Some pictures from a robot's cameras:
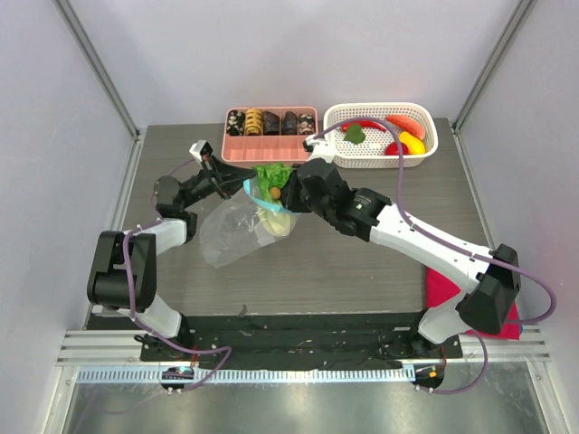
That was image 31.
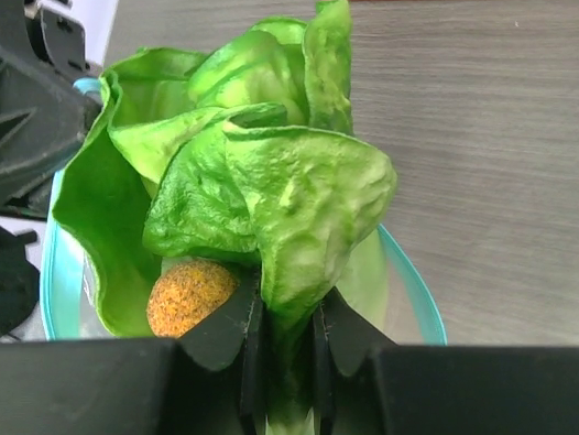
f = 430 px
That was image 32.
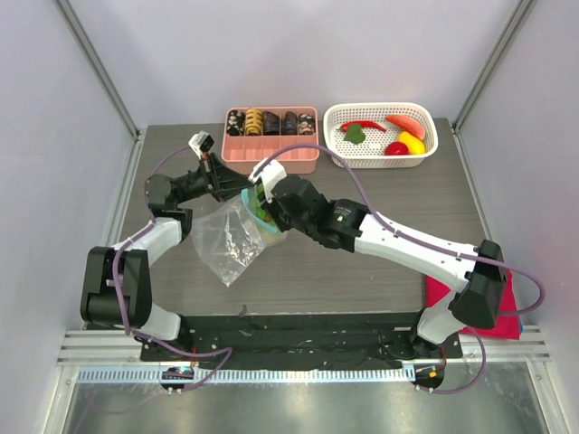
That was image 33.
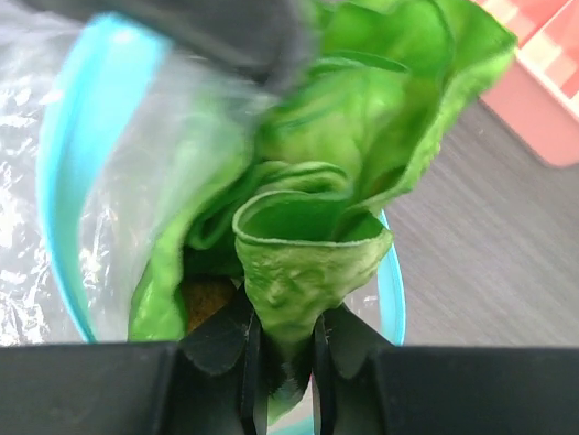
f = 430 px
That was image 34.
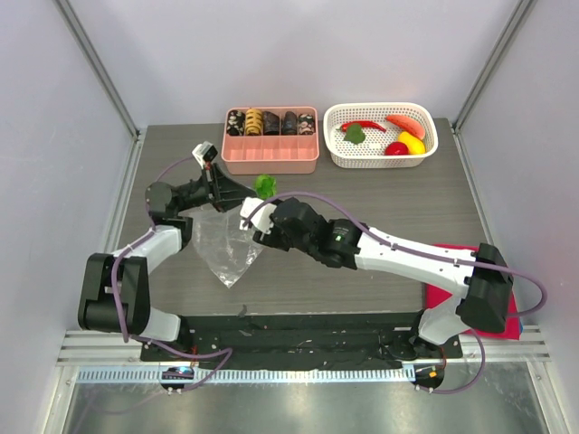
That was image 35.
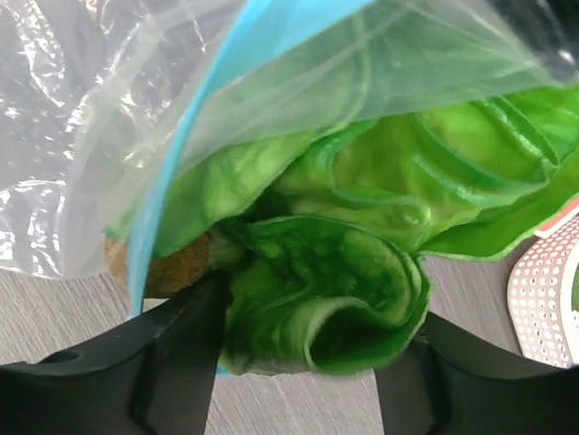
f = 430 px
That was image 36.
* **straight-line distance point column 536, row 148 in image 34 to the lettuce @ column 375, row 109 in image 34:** 35 cm
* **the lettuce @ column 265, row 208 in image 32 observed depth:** 10 cm
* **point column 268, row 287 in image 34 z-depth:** 10 cm
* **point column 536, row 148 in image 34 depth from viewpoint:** 41 cm
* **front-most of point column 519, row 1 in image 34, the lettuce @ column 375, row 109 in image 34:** the lettuce @ column 375, row 109 in image 34
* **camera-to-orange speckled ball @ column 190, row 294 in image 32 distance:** 12 cm
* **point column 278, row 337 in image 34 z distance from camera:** 10 cm
